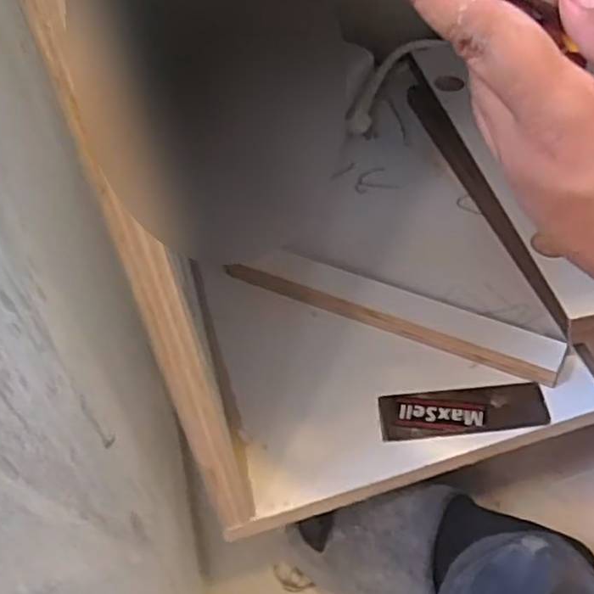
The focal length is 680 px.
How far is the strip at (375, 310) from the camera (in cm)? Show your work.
Endpoints: (233, 264), (560, 370)
True size ≈ 30.7 cm
Apparent size = √((560 - 233)² + (370 - 264)²) = 344 px
Distance = focal length × true size / apparent size = 680 × 30.7 / 344 = 60.7 cm
